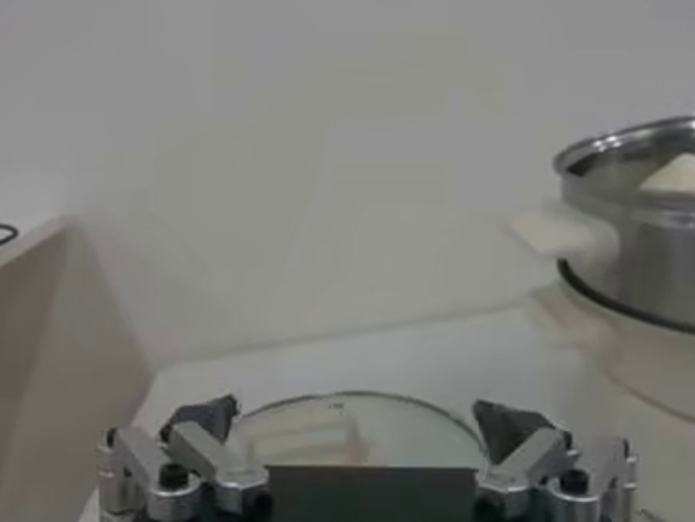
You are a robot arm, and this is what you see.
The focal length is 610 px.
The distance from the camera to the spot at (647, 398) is 36.1 centimeters.
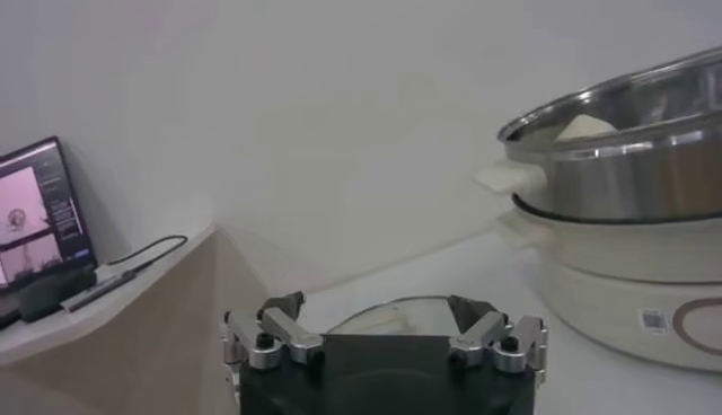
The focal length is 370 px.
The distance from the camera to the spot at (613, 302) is 32.9 centimeters.
